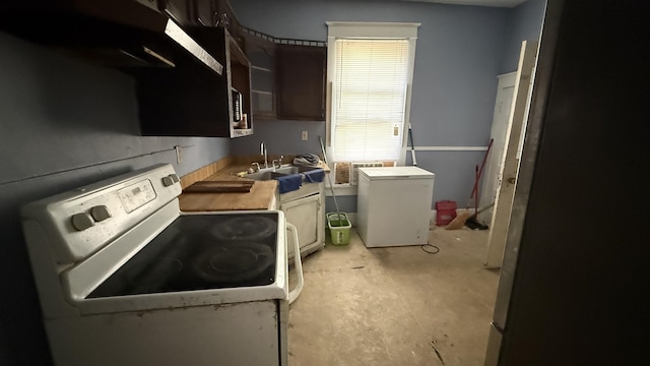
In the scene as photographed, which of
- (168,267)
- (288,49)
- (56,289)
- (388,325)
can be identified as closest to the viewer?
(56,289)

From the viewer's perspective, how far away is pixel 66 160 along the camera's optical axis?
84cm

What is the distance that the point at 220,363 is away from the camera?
0.72 metres

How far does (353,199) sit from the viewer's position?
11.5 ft

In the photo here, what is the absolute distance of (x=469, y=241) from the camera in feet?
10.3

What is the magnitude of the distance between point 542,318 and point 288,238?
6.11ft

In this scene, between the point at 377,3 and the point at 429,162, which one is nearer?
the point at 377,3

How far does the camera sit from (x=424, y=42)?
3.16 metres

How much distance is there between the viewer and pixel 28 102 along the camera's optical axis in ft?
2.37

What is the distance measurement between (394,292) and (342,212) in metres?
1.39

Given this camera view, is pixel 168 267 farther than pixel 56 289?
Yes

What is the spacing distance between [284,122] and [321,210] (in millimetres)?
1195

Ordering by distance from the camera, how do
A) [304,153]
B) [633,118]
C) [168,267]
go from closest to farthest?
[633,118] < [168,267] < [304,153]

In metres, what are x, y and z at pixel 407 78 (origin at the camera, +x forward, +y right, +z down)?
(3.22, 1.01, -1.26)

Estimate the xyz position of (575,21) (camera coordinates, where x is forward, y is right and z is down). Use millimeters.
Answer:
(497, 469, -302)

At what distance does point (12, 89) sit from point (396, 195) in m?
2.68

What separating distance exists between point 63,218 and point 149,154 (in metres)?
0.78

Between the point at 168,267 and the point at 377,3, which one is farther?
the point at 377,3

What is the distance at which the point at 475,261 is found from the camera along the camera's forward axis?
2.66 metres

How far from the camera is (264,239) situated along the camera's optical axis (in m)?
1.01

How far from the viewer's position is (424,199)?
9.39ft

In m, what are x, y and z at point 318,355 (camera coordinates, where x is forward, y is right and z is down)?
(1.57, -0.04, 1.02)

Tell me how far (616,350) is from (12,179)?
4.36ft
